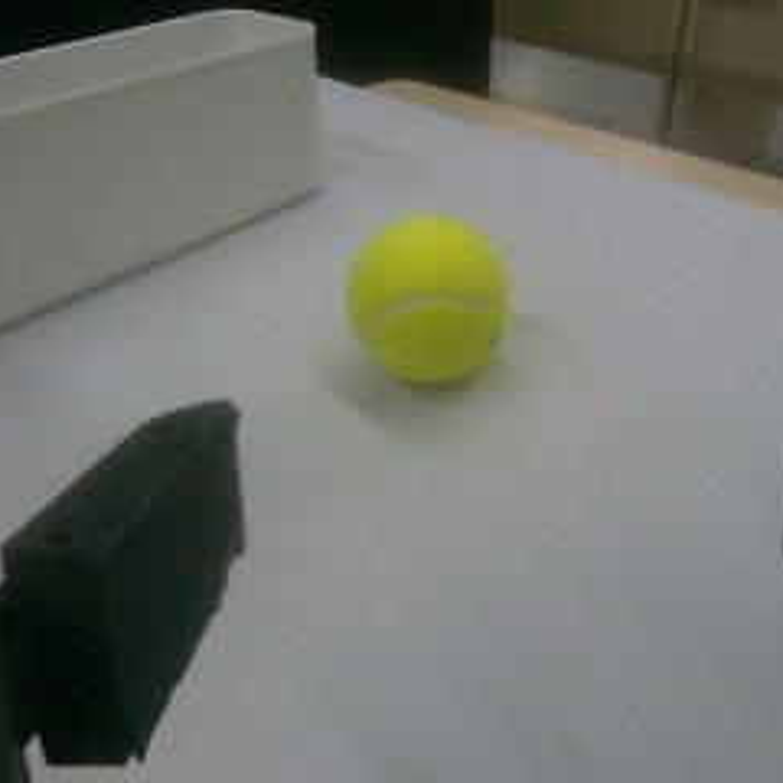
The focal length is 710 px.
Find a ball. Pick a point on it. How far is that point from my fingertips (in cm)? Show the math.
Where the fingertips would meet: pixel (505, 432), depth ≈ 11.2 cm
Ball: pixel (425, 301), depth ≈ 26.2 cm
Ahead = object depth − fingertip depth = 26.2 − 11.2 = 15.0 cm
Right of the fingertips ≈ -1.7 cm
Down from the fingertips ≈ -3.9 cm
Distance = √(ahead² + right² + down²) = √(15.0² + (-1.7)² + (-3.9)²) = 15.6 cm
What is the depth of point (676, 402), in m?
0.292
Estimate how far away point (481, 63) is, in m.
1.493
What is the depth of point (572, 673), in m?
0.203
